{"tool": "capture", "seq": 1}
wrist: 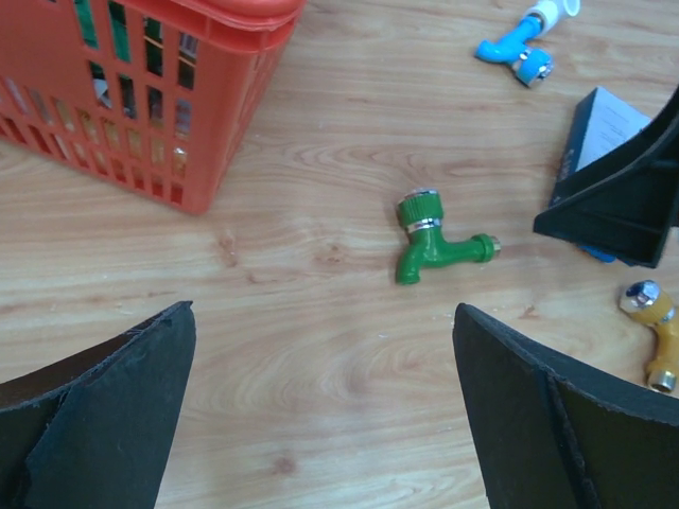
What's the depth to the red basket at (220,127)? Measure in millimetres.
Roughly 243 millimeters.

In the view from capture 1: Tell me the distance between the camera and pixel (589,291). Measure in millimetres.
It's roughly 467 millimeters from the lens.

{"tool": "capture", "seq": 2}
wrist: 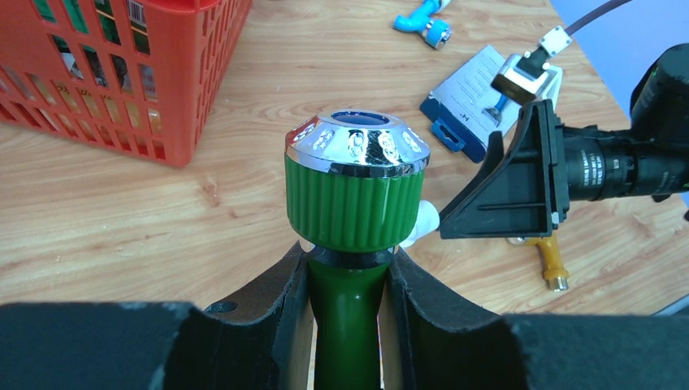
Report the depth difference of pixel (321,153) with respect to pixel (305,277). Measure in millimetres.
My estimate is -23 millimeters.

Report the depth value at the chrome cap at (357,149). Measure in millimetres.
Around 79 millimeters.

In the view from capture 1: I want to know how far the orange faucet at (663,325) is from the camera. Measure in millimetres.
Around 452 millimeters.

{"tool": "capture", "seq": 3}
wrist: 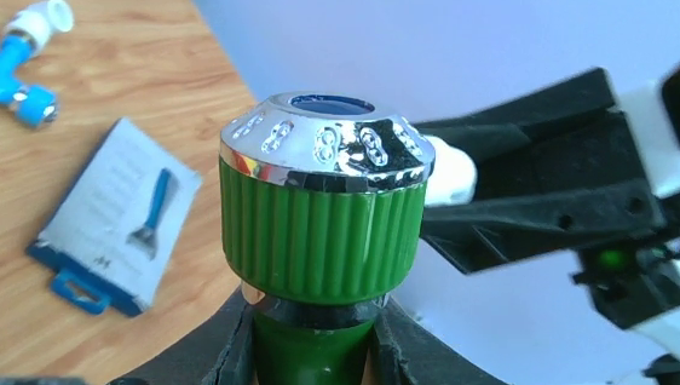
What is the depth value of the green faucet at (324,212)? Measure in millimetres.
80 millimeters from the camera.

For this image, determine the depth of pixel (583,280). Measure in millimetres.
Somewhere near 382 millimeters.

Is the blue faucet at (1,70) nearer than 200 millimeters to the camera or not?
no

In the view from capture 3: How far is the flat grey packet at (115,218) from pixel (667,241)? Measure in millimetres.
Roughly 452 millimeters.

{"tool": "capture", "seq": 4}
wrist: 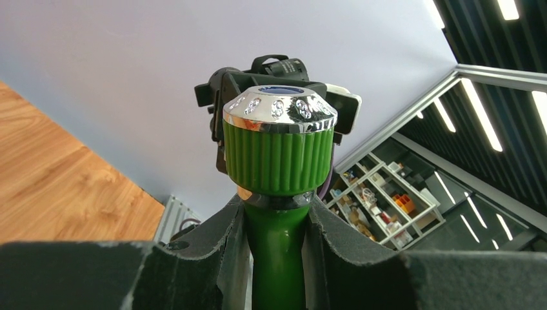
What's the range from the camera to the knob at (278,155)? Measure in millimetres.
Depth: 98 millimeters.

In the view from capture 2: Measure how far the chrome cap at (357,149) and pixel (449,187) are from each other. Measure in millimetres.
Around 396 millimeters.

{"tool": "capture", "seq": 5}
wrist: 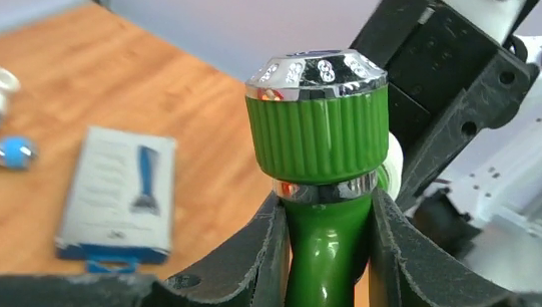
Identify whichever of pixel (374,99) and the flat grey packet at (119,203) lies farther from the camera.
My answer is the flat grey packet at (119,203).

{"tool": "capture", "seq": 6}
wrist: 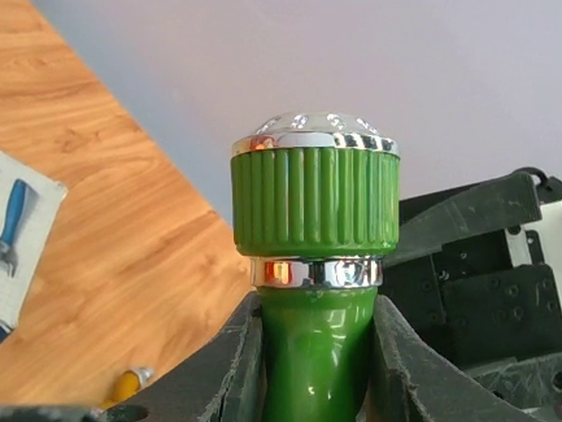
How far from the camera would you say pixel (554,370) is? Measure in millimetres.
Approximately 224 millimeters.

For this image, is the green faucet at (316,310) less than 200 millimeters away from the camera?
yes

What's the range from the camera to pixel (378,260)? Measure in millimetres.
119 millimeters, roughly.

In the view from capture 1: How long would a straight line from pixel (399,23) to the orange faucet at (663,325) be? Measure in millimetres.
Looks like 429 millimeters.

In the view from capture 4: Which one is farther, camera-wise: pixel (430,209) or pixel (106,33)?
Pixel (430,209) lies farther out.

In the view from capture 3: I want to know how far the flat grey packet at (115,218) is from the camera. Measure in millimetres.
About 487 millimeters.

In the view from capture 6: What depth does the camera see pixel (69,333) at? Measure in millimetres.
Its depth is about 533 millimeters.

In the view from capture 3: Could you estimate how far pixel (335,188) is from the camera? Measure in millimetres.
Estimated at 79 millimeters.

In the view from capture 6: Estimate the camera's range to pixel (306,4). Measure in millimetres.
Around 802 millimeters.

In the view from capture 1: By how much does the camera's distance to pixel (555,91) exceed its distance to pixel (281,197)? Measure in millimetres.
That's about 172 millimeters.

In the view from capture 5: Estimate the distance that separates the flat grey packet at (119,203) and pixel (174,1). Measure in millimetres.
That's roughly 520 millimeters.

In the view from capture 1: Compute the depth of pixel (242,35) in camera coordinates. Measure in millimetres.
Roughly 166 millimeters.

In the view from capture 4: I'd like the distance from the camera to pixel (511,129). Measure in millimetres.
3115 millimeters, roughly.

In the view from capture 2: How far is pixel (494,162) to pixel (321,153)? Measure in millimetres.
Around 315 millimeters.

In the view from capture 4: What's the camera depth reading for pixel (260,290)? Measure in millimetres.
Around 106 millimeters.

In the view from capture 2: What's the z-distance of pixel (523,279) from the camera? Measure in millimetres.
Approximately 433 millimeters.

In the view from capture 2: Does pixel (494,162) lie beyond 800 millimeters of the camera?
no

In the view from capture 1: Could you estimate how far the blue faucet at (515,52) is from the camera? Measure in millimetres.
The camera is 544 millimeters from the blue faucet at (515,52).

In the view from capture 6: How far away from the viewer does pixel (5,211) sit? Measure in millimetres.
Roughly 531 millimeters.

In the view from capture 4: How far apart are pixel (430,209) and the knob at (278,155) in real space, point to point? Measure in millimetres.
I'd say 4809 millimeters.

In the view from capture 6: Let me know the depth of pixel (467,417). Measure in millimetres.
Pixel (467,417) sits about 71 millimeters away.

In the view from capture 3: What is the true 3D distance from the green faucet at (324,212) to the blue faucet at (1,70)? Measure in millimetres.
The distance is about 523 millimeters.

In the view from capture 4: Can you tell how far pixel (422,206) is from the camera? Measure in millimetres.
The depth is 4366 millimeters.

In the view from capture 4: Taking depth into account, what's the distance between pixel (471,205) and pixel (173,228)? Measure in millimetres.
About 4796 millimeters, straight-line.

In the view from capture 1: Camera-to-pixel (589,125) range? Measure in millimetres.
It's 517 millimeters away.

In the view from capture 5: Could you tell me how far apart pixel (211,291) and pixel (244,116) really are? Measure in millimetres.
roughly 737 millimeters

